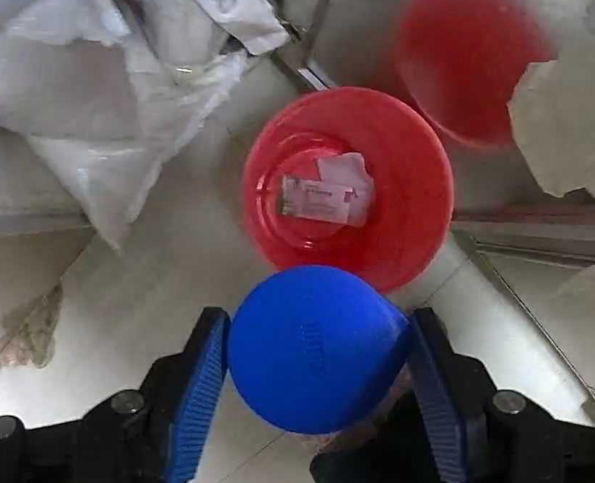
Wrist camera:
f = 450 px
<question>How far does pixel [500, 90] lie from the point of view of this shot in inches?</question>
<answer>11.0 inches.</answer>
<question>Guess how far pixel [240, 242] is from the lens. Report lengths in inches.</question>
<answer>25.4 inches.</answer>
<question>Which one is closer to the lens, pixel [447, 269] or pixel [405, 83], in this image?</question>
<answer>Pixel [405, 83].</answer>
